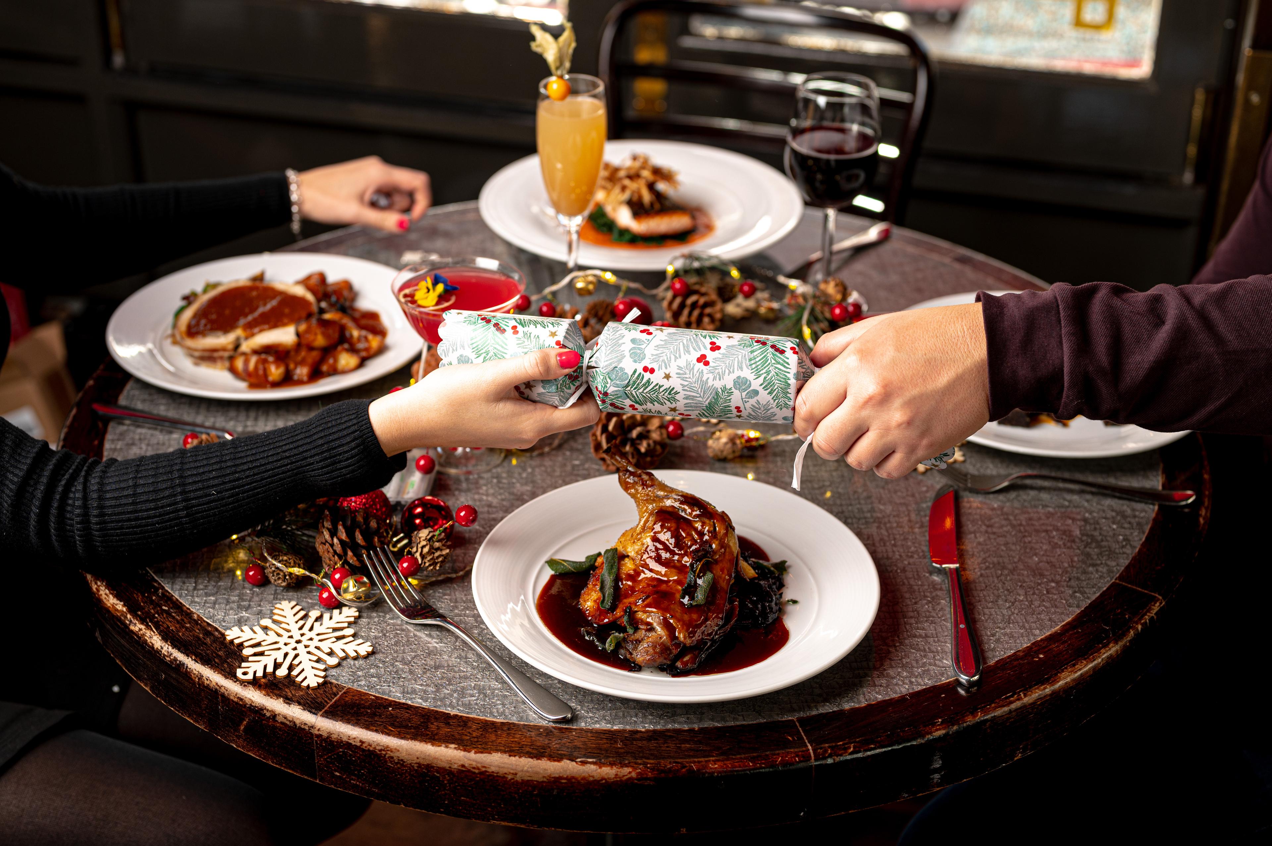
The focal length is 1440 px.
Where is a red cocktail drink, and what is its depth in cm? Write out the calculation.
Location: (447, 295)
Opposite edges: (454, 260), (464, 473)
Span in pixels = √((464 - 454)² + (473 - 260)²) = 213 px
Actual span ≈ 16.5 cm
Distance from the camera = focal length × actual span / span in pixels = 1440 × 16.5 / 213 = 111.5 cm
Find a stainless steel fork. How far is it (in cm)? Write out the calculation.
Location: (1114, 490)
Opposite edges: (941, 472), (1196, 498)
Span in pixels = √((1196 - 941)² + (498 - 472)²) = 256 px
Actual span ≈ 19.0 cm
Distance from the camera = focal length × actual span / span in pixels = 1440 × 19.0 / 256 = 106.9 cm
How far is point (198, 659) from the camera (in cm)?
90.5
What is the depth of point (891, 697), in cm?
89.2
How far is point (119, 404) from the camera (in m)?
1.144
